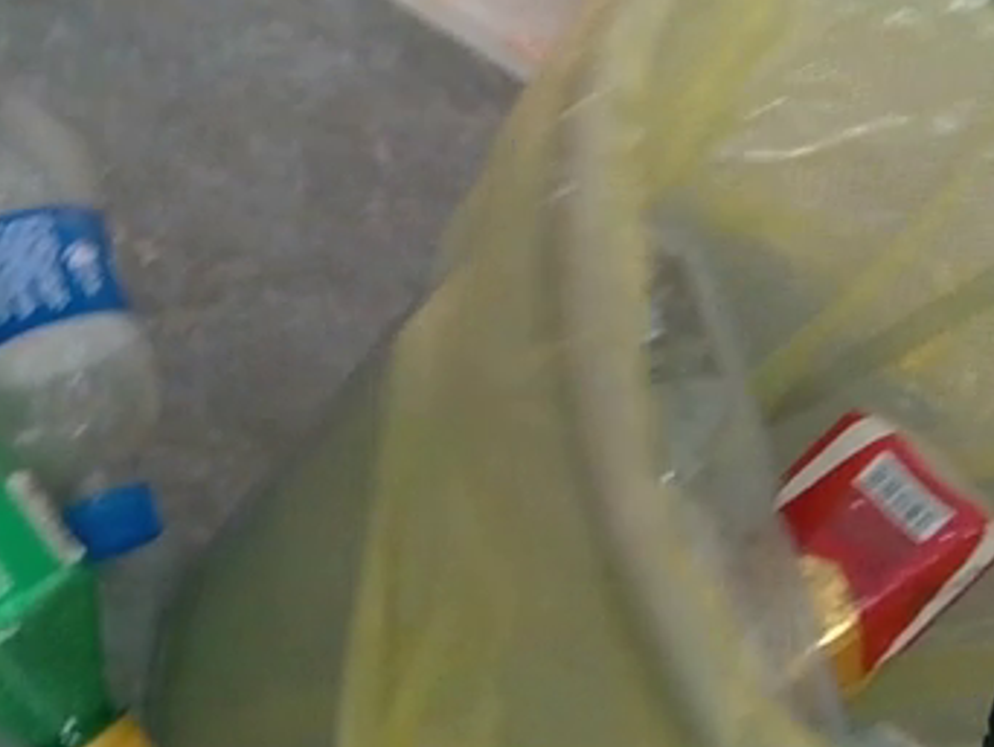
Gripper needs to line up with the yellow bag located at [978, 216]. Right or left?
Right.

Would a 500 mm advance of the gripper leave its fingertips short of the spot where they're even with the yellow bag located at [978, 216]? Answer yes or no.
No.

